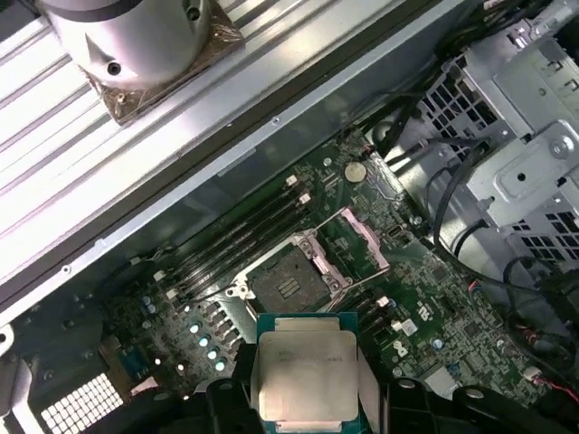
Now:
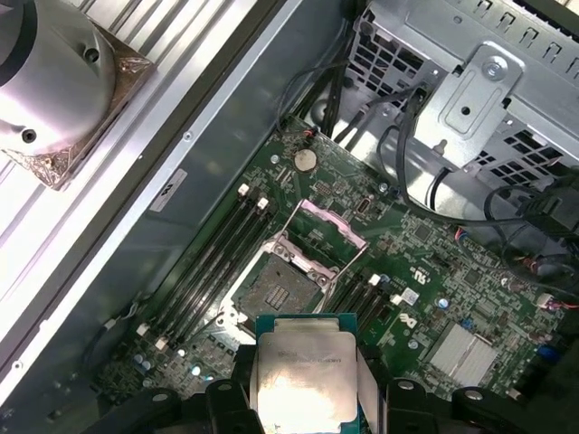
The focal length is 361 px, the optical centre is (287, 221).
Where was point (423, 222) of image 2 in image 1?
[443, 265]
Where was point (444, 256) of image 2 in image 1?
[452, 301]
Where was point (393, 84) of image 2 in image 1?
[460, 130]
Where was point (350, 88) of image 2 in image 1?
[416, 119]
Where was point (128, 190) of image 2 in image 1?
[209, 151]
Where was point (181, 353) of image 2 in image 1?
[186, 308]
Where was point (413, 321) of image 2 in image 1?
[404, 351]
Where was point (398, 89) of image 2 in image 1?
[462, 135]
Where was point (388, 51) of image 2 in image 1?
[467, 98]
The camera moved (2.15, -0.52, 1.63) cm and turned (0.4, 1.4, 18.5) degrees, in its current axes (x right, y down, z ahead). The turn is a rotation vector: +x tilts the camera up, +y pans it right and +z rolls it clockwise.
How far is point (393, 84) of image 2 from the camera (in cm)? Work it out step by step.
Match in image 1: (460, 130)
Lens distortion: small
Without the rotation = (460, 130) rotated by (-0.4, -1.4, -18.5) degrees = (412, 85)
Parallax in x = 412 - 393 = 19 px
Pixels from centre = 412 - 287 = 125 px
Depth = (focal length * move right - pixels from centre * move ahead) / parallax = (361 * 2.15 - 125 * 1.63) / 19 = (776.15 - 203.75) / 19 = 572.4 / 19 = 30.1 cm
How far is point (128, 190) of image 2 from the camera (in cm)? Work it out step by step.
Match in image 1: (209, 151)
Lens distortion: small
Without the rotation = (209, 151) rotated by (-0.4, -1.4, -18.5) degrees = (182, 183)
Parallax in x = 182 - 128 = 54 px
Pixels from centre = 182 - 287 = -105 px
Depth = (focal length * move right - pixels from centre * move ahead) / parallax = (361 * 2.15 - (-105) * 1.63) / 54 = (776.15 - (-171.15)) / 54 = 947.3 / 54 = 17.5 cm
